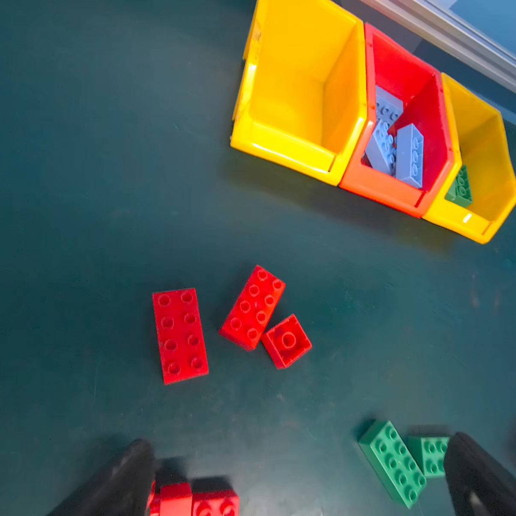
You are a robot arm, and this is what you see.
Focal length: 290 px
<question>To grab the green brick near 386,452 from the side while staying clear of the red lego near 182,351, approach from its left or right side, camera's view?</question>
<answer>right</answer>
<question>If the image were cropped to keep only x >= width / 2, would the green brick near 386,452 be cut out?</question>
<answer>no</answer>
